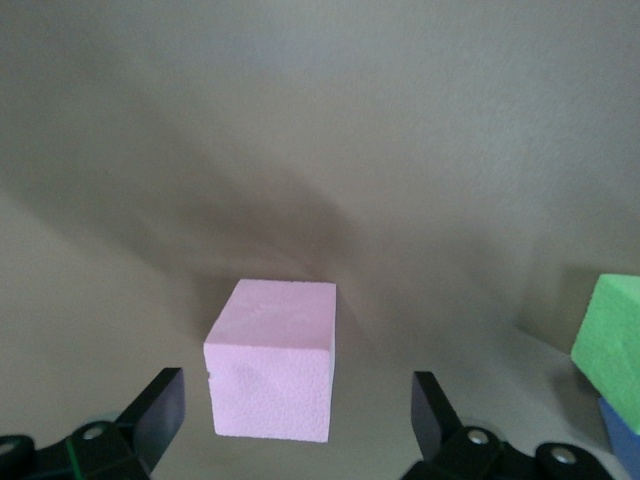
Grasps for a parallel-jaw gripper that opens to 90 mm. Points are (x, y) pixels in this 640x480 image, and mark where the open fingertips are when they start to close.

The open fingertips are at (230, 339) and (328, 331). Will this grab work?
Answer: No

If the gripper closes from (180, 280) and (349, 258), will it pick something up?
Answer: No

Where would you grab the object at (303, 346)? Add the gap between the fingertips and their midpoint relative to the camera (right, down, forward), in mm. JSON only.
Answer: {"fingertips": [[200, 344], [360, 360]], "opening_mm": 88, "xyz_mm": [-23, 59, 210]}

